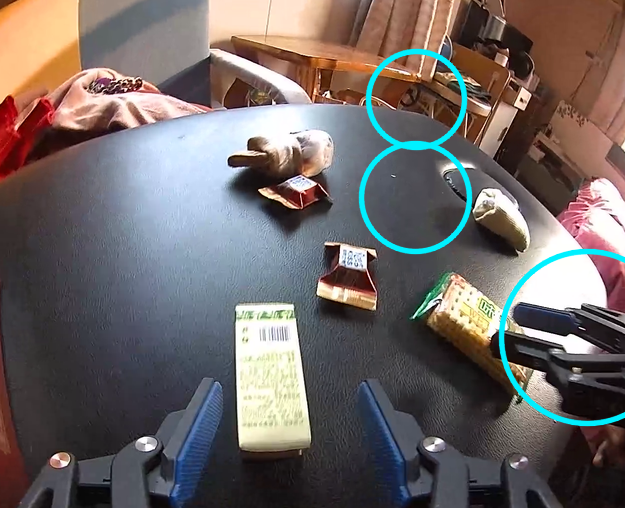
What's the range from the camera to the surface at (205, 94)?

32.0 inches

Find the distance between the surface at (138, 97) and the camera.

16.6 inches

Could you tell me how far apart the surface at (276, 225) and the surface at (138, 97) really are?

16.3 inches

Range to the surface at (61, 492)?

1.5 inches

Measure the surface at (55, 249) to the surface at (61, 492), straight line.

8.4 inches

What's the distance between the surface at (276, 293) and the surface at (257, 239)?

2.0 inches

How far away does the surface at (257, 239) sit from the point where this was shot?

8.9 inches

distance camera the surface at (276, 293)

7.7 inches

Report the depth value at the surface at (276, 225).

9.5 inches

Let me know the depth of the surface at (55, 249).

7.2 inches

